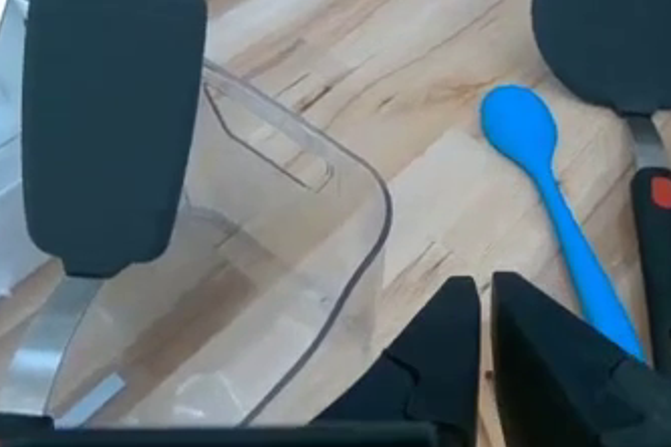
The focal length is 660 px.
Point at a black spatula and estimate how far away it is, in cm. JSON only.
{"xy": [113, 25], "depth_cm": 26.6}
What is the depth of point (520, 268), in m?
0.331
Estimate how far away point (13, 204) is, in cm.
29.4
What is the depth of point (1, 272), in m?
0.309
